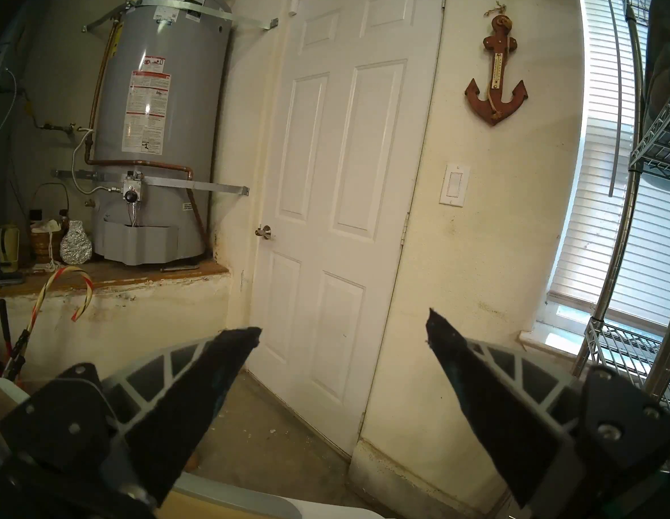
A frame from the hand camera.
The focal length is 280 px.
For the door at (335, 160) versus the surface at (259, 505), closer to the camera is the surface at (259, 505).
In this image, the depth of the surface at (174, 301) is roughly 53 inches.
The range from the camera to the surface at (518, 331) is 26 inches.
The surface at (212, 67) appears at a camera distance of 53 inches.
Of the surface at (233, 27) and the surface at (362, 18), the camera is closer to the surface at (362, 18).
